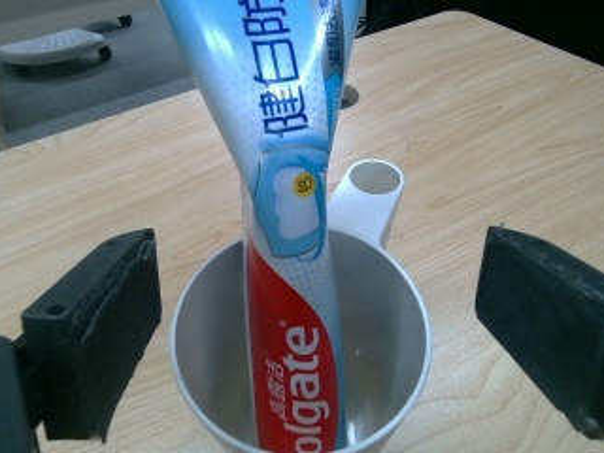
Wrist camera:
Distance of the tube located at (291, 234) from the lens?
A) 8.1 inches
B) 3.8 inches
B) 3.8 inches

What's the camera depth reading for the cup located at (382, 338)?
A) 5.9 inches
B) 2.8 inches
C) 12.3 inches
A) 5.9 inches

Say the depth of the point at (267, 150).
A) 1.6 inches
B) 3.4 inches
B) 3.4 inches

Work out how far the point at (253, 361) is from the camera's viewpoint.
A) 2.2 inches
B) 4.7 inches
B) 4.7 inches

